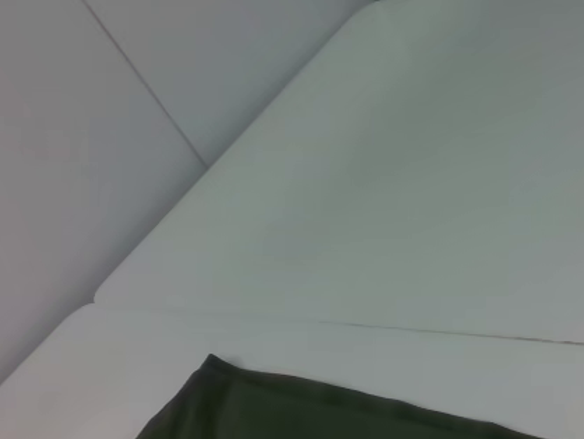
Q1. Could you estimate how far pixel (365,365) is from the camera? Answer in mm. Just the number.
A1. 564

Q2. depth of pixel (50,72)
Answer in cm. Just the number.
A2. 93

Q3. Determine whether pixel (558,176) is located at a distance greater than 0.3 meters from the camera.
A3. yes

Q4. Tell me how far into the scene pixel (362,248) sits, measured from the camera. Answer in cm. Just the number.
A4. 69

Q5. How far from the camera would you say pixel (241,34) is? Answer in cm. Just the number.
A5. 110

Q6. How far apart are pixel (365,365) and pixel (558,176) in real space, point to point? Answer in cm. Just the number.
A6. 20

